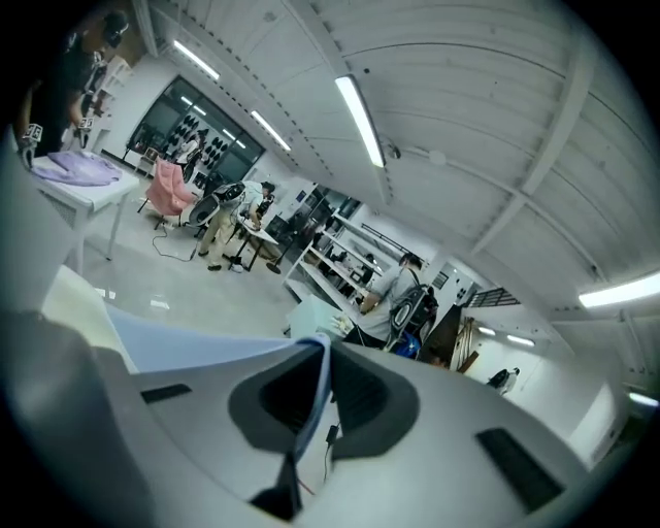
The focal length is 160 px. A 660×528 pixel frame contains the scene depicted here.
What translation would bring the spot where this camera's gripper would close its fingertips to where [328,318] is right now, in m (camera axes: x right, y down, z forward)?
(-0.044, 0.494, 1.469)

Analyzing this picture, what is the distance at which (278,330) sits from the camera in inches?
74.44

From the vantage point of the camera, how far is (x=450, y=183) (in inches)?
63.63

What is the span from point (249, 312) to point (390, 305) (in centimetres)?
166.0

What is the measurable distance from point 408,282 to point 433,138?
63.41 inches

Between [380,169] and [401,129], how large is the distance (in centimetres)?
88.3

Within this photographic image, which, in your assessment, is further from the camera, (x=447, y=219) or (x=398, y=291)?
(x=447, y=219)

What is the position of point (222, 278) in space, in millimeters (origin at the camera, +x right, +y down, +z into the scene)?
(-1574, 185, 1926)

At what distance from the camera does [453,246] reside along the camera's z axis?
7.763 feet

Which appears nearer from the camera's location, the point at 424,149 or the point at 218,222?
the point at 424,149

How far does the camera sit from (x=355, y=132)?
76.39 inches

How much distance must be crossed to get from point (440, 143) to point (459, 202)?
0.925 m

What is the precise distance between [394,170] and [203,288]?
320.5 centimetres

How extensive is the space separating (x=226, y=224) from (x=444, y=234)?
3571mm

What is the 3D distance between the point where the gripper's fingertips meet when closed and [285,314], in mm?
2469

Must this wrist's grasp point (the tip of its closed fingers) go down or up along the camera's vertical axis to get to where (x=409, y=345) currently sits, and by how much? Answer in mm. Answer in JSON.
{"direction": "down", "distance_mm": 492}

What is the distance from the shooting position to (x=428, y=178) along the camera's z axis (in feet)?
6.086

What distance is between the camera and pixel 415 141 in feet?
4.754

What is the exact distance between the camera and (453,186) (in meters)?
1.618

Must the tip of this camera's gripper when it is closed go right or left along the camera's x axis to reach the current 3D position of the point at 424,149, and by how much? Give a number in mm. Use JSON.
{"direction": "right", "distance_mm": 1108}

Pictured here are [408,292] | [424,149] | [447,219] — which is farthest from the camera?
[447,219]

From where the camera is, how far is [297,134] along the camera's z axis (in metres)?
2.863

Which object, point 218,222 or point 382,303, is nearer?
point 382,303

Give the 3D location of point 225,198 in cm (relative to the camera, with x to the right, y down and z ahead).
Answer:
(-141.5, -88.4, 170.3)

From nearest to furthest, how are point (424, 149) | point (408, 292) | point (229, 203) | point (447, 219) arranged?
point (408, 292) < point (424, 149) < point (229, 203) < point (447, 219)

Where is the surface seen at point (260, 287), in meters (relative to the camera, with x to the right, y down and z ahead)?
(-1.254, 0.367, 2.516)

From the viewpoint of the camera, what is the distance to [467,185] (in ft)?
4.639
